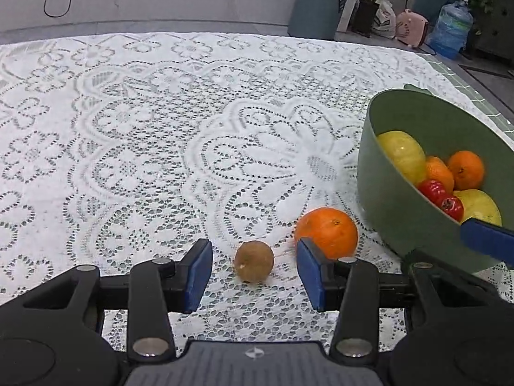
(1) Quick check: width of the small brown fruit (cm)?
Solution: 2.7 centimetres.
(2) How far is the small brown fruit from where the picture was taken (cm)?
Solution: 22.0 centimetres.
